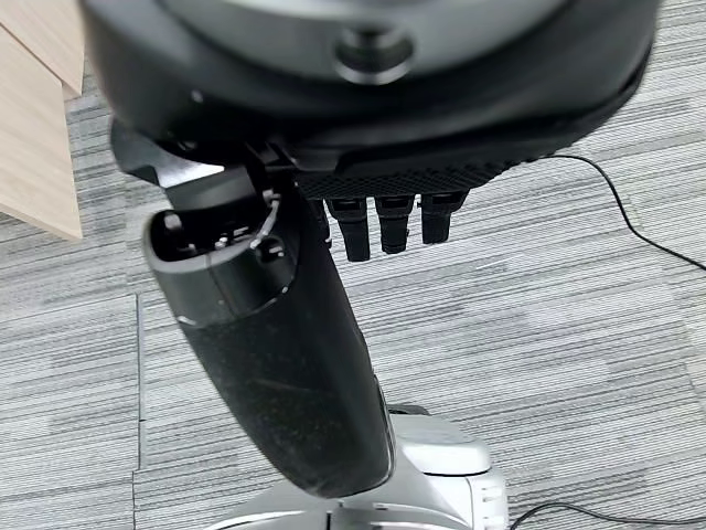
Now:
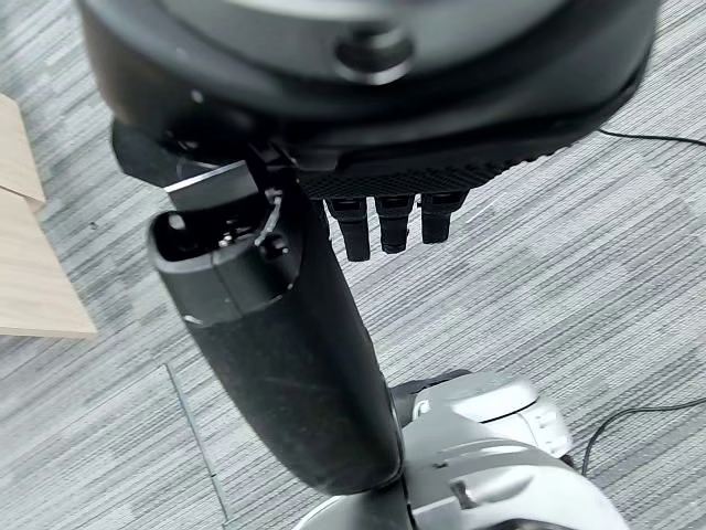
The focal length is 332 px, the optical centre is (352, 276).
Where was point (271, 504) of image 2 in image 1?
[188, 469]
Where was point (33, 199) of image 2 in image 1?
[70, 87]
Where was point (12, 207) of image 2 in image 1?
[47, 87]
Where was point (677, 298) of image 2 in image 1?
[646, 415]
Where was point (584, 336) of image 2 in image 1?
[547, 418]
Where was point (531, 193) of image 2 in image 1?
[546, 264]
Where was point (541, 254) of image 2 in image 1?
[534, 325]
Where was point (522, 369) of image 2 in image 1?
[477, 428]
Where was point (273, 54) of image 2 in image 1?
on the gripper
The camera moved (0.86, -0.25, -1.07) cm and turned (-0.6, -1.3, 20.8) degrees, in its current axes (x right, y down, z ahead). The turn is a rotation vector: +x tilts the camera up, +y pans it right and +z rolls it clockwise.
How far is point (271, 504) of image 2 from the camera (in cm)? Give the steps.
Match in image 1: (188, 469)
Lens distortion: small
Corrected for the turn = (188, 469) rotated by (0.6, 1.3, -20.8) degrees = (275, 506)
Disparity in x = 275 - 271 = 4 px, too small to triangulate
Depth ~ 58.2 cm
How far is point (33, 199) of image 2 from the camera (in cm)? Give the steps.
Match in image 1: (70, 87)
Lens distortion: small
Corrected for the turn = (70, 87) rotated by (0.6, 1.3, -20.8) degrees = (33, 196)
Disparity in y = 196 - 199 = -3 px, too small to triangulate
Depth ~ 79.8 cm
